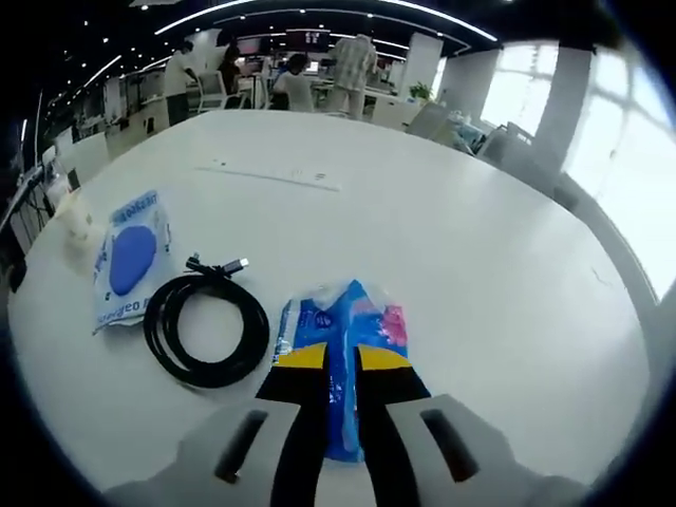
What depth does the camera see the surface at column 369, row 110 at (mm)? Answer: 2498 millimetres
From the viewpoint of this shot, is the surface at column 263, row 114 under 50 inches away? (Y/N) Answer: Y
